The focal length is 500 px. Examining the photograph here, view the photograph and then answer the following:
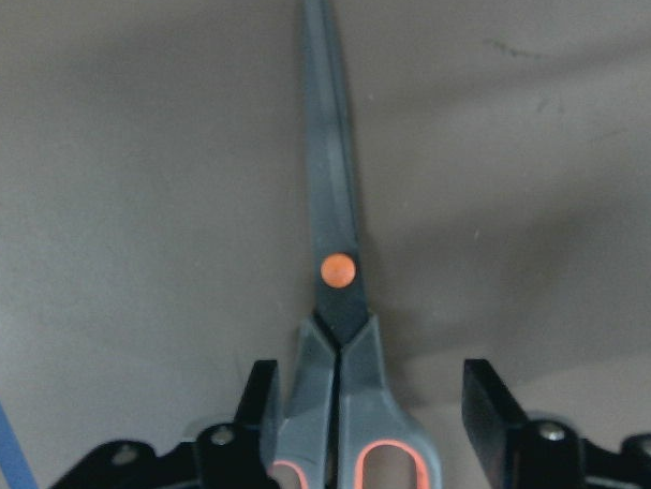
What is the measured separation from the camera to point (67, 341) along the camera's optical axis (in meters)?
0.165

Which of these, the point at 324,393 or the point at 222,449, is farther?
the point at 324,393

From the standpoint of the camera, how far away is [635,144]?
0.146 meters

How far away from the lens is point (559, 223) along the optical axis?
15.1cm

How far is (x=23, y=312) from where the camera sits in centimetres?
16.4

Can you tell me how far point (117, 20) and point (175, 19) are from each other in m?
0.017

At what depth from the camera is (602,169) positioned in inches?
5.83

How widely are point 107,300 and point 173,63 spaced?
78 millimetres

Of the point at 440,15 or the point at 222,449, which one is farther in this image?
the point at 440,15

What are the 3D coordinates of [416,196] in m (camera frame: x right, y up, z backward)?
(0.028, 0.015, -0.152)

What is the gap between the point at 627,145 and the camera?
147 mm

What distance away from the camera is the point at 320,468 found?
156 millimetres

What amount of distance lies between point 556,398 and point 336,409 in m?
0.072

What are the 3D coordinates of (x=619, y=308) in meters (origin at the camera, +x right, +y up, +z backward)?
(0.093, -0.020, -0.155)

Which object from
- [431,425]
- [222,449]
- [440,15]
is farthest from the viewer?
[431,425]

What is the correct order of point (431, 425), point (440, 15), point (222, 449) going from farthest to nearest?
point (431, 425) → point (440, 15) → point (222, 449)

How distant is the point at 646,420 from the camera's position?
0.162 meters

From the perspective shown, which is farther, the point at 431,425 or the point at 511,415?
the point at 431,425

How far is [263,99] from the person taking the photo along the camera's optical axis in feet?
0.487

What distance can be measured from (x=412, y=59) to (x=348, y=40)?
0.020 meters

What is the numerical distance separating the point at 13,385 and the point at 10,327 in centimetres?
2.1

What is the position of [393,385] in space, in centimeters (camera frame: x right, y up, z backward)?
(2.2, -4.6, -16.3)

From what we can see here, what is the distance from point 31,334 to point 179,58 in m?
0.102
